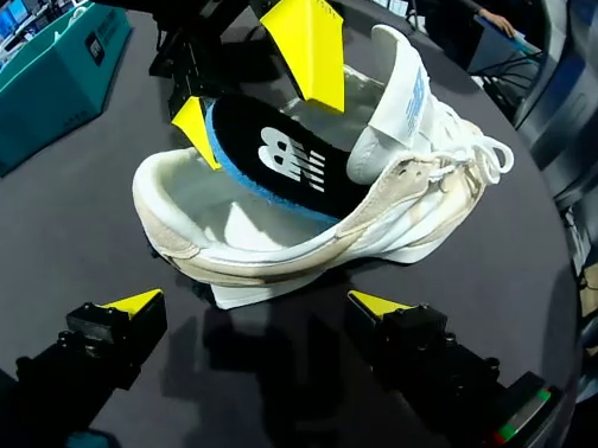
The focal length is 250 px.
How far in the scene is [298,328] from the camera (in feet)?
0.581

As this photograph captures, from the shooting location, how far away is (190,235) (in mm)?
95

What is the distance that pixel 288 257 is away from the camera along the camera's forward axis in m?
0.111

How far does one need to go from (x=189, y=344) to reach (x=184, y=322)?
18 mm

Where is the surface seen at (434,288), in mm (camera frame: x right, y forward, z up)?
(118, 189, -57)

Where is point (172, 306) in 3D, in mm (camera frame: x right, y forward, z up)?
(-99, 176, -69)

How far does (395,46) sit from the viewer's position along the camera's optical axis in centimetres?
7.1

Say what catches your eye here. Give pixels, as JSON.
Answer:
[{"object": "shoe", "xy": [253, 243]}]

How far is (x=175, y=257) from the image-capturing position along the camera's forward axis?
10.3 centimetres

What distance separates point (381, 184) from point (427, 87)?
0.048m

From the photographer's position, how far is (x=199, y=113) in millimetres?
89

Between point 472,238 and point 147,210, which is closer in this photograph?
point 147,210

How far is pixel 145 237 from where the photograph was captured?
195mm

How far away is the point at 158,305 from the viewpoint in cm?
9.0

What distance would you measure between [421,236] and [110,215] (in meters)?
0.274

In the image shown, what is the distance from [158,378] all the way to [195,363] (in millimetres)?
39

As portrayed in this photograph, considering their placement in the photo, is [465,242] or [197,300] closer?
[197,300]

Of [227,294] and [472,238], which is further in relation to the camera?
[472,238]
